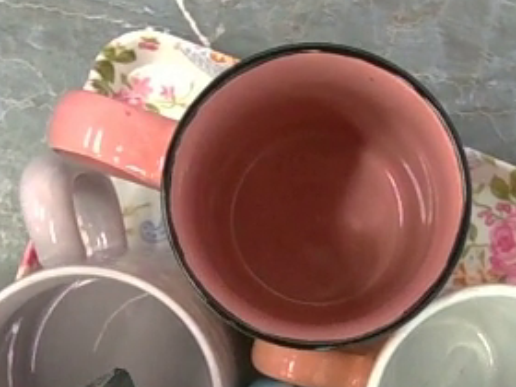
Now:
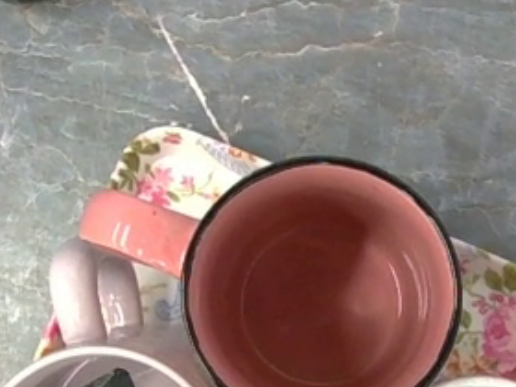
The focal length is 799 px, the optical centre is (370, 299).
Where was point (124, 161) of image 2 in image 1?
[97, 70]
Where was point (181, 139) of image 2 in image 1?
[158, 44]
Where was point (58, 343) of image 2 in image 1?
[35, 267]
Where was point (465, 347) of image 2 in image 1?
[471, 261]
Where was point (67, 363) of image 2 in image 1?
[46, 287]
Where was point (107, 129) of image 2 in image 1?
[78, 38]
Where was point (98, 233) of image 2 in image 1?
[68, 139]
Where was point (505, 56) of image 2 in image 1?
out of view
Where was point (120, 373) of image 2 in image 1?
on the gripper
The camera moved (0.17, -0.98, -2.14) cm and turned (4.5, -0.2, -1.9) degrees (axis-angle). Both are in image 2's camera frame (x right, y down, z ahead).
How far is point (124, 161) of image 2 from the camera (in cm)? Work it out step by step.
In image 1: (97, 70)
Lens distortion: small
Corrected for the turn = (97, 70) rotated by (-4.5, 0.2, 1.9) degrees = (112, 128)
Shift in y = 128 - 161 = -33 px
Pixels from centre = 128 - 299 = -171 px
Depth = (focal length * move down - pixels from centre * move ahead) / shift = (799 * (-0.98) - (-171) * (-2.14)) / (-33) = (-783.02 - 365.94) / (-33) = -1148.96 / (-33) = 34.8 cm
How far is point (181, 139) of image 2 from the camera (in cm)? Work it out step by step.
In image 1: (158, 44)
Lens distortion: small
Corrected for the turn = (158, 44) rotated by (-4.5, 0.2, 1.9) degrees = (173, 105)
Shift in y = 105 - 139 = -34 px
Pixels from centre = 105 - 299 = -194 px
Depth = (focal length * move down - pixels from centre * move ahead) / shift = (799 * (-0.98) - (-194) * (-2.14)) / (-34) = (-783.02 - 415.16) / (-34) = -1198.18 / (-34) = 35.2 cm
